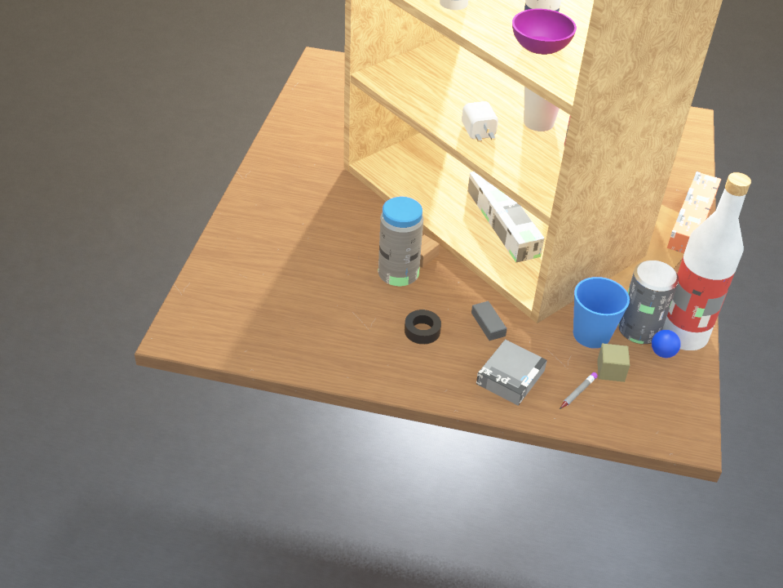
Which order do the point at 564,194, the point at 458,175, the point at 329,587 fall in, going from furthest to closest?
1. the point at 329,587
2. the point at 458,175
3. the point at 564,194

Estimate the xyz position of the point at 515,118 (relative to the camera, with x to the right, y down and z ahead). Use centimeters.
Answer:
(20.0, -28.1, 158.4)

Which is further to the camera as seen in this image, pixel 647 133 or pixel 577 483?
pixel 577 483

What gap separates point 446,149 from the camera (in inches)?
60.41

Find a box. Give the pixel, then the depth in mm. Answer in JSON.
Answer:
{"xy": [693, 210], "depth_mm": 1699}

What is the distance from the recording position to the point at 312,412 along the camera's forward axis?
2.244 m

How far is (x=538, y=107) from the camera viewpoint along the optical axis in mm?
1525

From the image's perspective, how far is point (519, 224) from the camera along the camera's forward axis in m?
1.624

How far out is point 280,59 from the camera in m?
3.314

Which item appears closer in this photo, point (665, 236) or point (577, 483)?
point (665, 236)

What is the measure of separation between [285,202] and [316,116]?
0.270 meters

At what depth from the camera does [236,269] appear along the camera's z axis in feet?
5.264

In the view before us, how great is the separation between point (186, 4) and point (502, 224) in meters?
2.318

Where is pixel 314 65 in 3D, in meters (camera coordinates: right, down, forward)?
(-0.161, -0.475, 2.057)

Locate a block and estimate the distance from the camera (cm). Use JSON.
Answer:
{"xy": [488, 320], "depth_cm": 151.9}

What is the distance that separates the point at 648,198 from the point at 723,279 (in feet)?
0.647

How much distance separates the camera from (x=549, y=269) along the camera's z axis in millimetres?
1463

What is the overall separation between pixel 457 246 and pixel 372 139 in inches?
11.37

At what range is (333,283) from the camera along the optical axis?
1.591m
